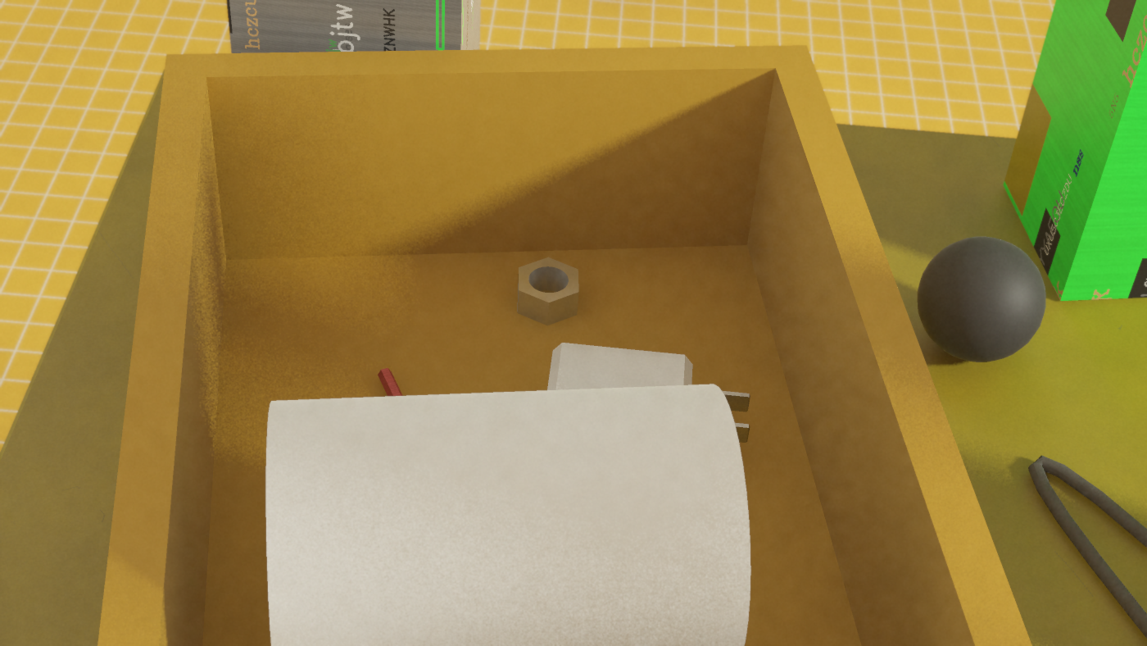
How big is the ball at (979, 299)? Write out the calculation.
Actual size ≈ 3.9 cm
Endpoints: (930, 337), (1031, 261)
Apparent size = √((1031 - 930)² + (337 - 261)²) = 126 px
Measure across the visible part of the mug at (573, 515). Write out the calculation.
Actual size ≈ 10.3 cm
Endpoints: (266, 515), (748, 515)
Apparent size = 748 - 266 = 482 px
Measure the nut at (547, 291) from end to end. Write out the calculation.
Actual size ≈ 1.9 cm
Endpoints: (518, 291), (578, 291)
Apparent size = 578 - 518 = 60 px
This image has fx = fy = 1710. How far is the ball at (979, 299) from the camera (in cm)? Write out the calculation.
Depth = focal length · actual size / apparent size = 1710 · 3.9 / 126 = 52.9 cm
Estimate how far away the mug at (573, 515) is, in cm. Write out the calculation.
Depth = focal length · actual size / apparent size = 1710 · 10.3 / 482 = 36.5 cm
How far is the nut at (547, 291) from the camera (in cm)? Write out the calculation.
Depth = focal length · actual size / apparent size = 1710 · 1.9 / 60 = 54.1 cm
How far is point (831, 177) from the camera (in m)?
0.493
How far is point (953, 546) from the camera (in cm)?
39.2
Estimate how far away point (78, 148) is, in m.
2.024
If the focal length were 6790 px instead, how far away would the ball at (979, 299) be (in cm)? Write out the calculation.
Depth = focal length · actual size / apparent size = 6790 · 3.9 / 126 = 210.2 cm
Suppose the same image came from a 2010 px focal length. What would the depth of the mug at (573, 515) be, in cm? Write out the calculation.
Depth = focal length · actual size / apparent size = 2010 · 10.3 / 482 = 43.0 cm
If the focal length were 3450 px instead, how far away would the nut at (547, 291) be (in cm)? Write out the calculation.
Depth = focal length · actual size / apparent size = 3450 · 1.9 / 60 = 109.2 cm
